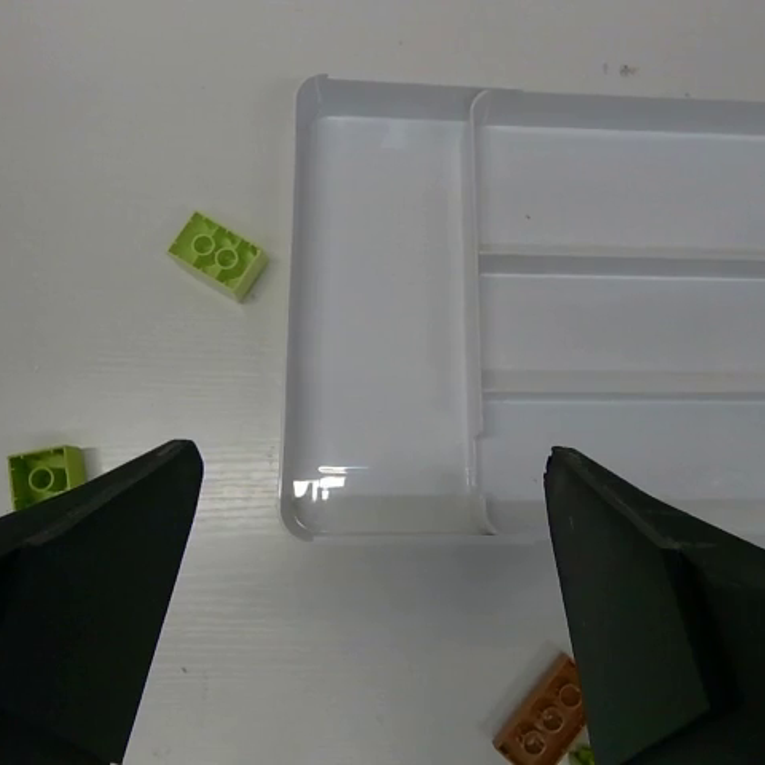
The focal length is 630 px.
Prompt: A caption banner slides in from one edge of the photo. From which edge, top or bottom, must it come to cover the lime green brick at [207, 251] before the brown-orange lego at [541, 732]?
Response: top

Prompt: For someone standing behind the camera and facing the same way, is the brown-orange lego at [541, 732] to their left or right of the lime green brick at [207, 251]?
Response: right

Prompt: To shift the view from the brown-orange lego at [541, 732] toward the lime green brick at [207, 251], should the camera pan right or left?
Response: left

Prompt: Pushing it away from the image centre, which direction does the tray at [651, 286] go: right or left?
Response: right

